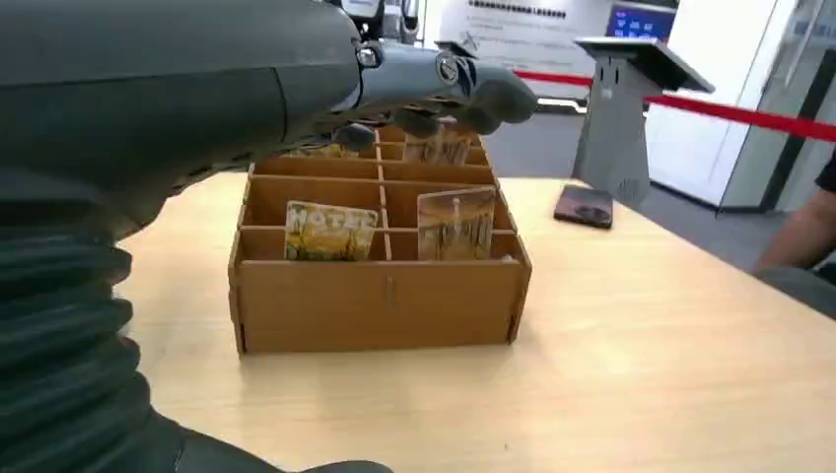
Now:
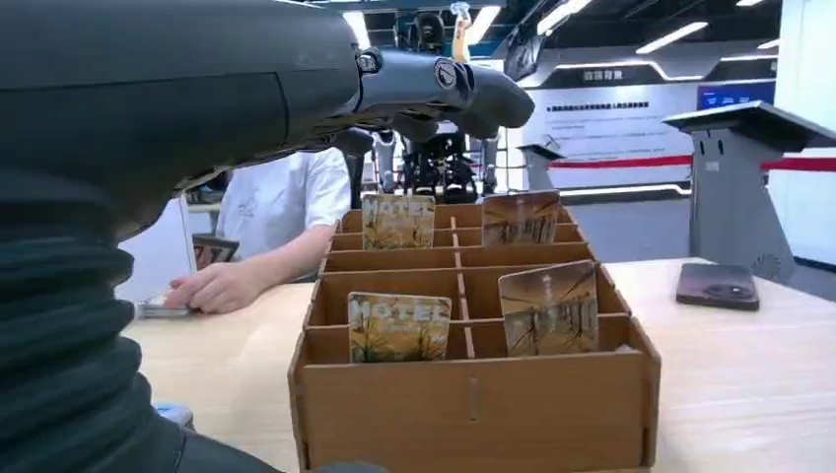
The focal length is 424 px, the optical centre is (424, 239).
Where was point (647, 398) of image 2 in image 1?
[518, 295]
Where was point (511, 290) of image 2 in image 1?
[426, 207]
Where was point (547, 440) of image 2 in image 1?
[442, 324]
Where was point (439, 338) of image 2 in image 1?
[364, 243]
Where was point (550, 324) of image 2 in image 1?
[454, 237]
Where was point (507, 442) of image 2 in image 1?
[411, 325]
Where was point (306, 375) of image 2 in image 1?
[244, 269]
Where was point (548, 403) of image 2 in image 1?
[446, 297]
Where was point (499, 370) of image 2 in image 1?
[412, 272]
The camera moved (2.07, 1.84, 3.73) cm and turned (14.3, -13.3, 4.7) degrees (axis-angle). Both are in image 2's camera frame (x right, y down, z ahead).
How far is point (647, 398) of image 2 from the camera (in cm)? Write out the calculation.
In image 1: (518, 295)
Lens distortion: small
Without the rotation = (518, 295) rotated by (-14.3, 13.3, -4.7) degrees = (650, 406)
Disparity in y = 406 - 398 = 8 px, too small to triangulate
Estimated depth ~ 23.8 cm
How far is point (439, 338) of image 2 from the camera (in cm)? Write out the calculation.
In image 1: (364, 243)
Lens distortion: small
Without the rotation = (364, 243) rotated by (-14.3, 13.3, -4.7) degrees = (468, 352)
Disparity in x = 468 - 439 = 29 px
Pixels from centre = 468 - 424 = 44 px
Depth = (focal length * move right - pixels from centre * move ahead) / disparity = (424 * 2.07 - 44 * 3.73) / 29 = (877.68 - 164.12) / 29 = 713.56 / 29 = 24.6 cm
